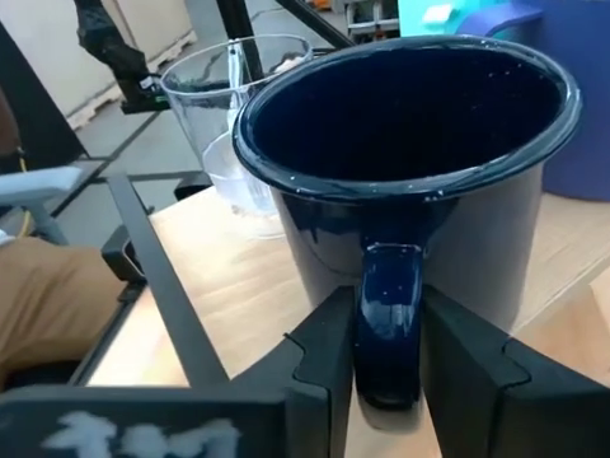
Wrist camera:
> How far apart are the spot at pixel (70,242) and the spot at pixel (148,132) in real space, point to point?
3.7 ft
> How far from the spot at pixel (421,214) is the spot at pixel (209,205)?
0.6 ft
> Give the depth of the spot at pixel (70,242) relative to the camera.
7.0 ft
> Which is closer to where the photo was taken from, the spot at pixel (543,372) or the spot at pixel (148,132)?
The spot at pixel (543,372)
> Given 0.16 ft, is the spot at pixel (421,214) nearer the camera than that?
No
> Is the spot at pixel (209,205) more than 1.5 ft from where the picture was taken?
No
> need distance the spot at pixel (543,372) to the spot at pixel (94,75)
13.0 ft
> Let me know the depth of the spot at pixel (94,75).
11.2 ft
